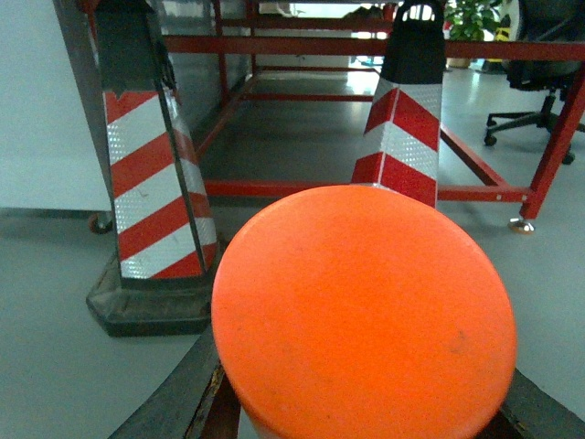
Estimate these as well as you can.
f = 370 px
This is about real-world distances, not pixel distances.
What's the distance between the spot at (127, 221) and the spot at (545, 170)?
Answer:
Approximately 117.7 centimetres.
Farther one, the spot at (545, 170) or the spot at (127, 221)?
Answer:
The spot at (545, 170).
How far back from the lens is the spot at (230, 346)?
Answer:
Approximately 6.2 centimetres.
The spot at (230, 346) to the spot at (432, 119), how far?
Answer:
Approximately 78.9 centimetres.
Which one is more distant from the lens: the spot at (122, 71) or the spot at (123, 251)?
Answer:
The spot at (123, 251).
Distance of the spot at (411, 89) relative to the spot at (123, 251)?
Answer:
Approximately 69.2 centimetres.
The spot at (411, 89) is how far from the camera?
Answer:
Approximately 72.4 centimetres.
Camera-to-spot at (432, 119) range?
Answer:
Approximately 75.6 centimetres.
